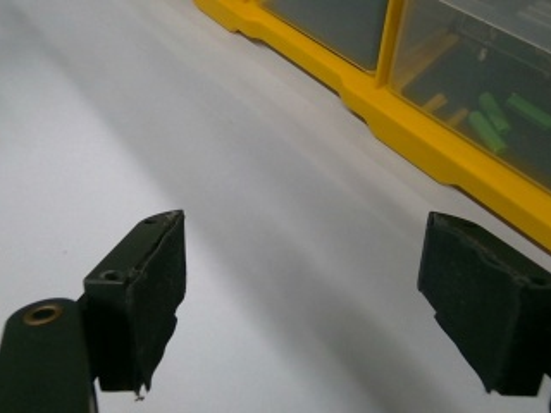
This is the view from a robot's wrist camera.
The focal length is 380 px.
the point at <446, 98> camera depth (cm): 18.4
depth of the point at <183, 45> (cm): 28.7
the point at <450, 47> z distance from camera (cm): 16.6
